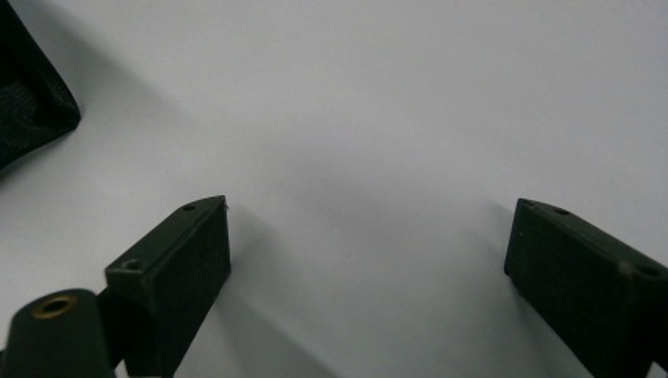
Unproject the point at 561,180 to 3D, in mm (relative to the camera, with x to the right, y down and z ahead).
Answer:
(78, -3, 116)

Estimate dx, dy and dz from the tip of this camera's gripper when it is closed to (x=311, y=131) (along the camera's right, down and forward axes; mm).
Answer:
(-17, -30, 13)

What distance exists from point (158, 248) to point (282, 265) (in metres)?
0.05

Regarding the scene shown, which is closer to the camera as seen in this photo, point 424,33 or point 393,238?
point 393,238

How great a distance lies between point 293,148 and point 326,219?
1.17 inches

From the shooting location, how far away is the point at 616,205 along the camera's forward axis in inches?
4.40

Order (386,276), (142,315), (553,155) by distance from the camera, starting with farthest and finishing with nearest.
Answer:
1. (553,155)
2. (386,276)
3. (142,315)

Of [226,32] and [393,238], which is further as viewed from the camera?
[226,32]

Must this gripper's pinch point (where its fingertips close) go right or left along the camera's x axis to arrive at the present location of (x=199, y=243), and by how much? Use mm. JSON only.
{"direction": "left", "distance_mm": 36}

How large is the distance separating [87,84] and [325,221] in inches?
4.41

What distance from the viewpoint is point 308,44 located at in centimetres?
14.7

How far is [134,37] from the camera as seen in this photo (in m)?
0.15

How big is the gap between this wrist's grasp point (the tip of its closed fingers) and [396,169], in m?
0.02

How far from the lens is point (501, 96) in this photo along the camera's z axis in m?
0.13

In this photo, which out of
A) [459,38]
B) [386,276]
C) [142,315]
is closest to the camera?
[142,315]

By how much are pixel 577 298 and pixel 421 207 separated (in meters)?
0.05

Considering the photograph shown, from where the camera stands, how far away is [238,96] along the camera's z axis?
132 mm

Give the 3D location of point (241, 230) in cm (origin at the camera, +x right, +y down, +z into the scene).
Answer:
(-2.8, 1.3, 10.7)

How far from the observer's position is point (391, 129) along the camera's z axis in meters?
0.12

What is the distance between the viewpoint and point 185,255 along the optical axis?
2.50 inches

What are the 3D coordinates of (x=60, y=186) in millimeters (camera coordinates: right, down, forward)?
(-91, -1, 113)

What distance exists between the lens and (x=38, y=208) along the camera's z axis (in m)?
0.11

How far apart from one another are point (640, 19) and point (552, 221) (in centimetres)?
15.0

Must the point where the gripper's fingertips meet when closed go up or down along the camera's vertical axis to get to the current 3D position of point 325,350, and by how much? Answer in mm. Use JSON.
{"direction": "down", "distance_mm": 35}

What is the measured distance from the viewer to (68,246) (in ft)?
0.34

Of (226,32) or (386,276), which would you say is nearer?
(386,276)

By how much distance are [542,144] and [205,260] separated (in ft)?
0.39
